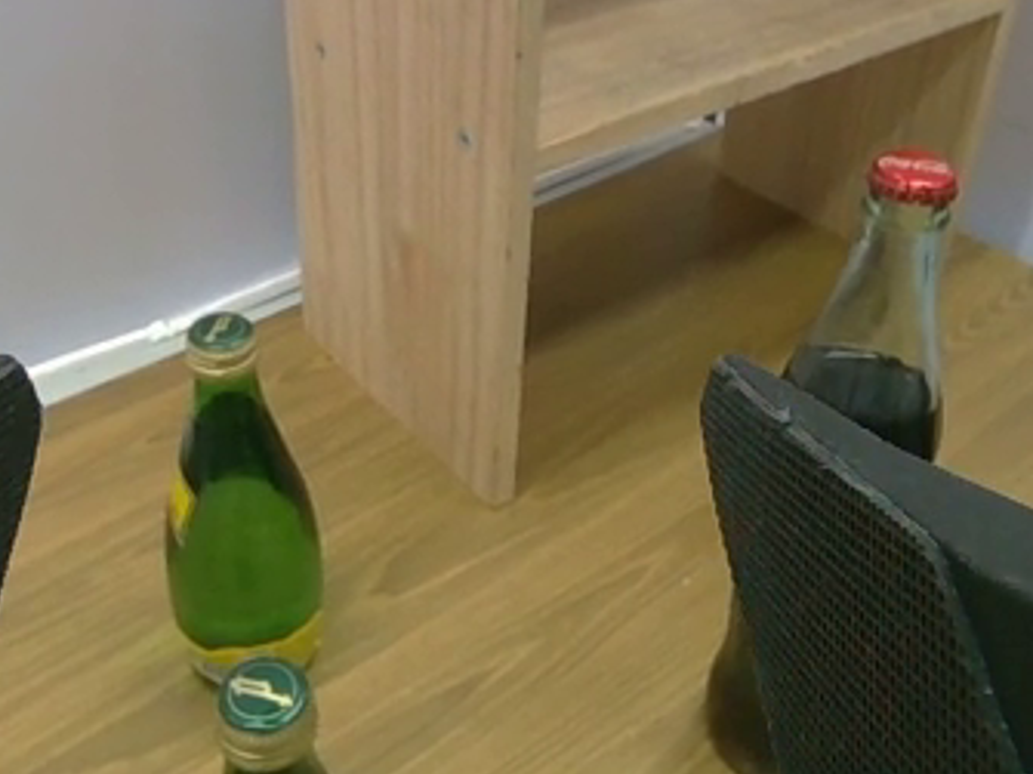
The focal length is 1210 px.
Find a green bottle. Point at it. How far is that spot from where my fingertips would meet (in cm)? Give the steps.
Where the fingertips would meet: pixel (360, 386), depth ≈ 14.9 cm
Green bottle: pixel (242, 544), depth ≈ 50.4 cm
Ahead = object depth − fingertip depth = 50.4 − 14.9 = 35.5 cm
Right of the fingertips ≈ -6.5 cm
Down from the fingertips ≈ 11.1 cm
Distance = √(ahead² + right² + down²) = √(35.5² + (-6.5)² + 11.1²) = 37.8 cm
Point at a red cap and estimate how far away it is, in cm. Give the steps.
Position in the image: (908, 174)
Opposite edges: (871, 177), (957, 177)
Apparent size = 957 − 871 = 86 px
Real size ≈ 2.7 cm
Depth = focal length × real size / apparent size = 1210 × 2.7 / 86 = 38.0 cm
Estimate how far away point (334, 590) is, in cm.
60.0
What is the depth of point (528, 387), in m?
0.74
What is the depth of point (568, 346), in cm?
77.4
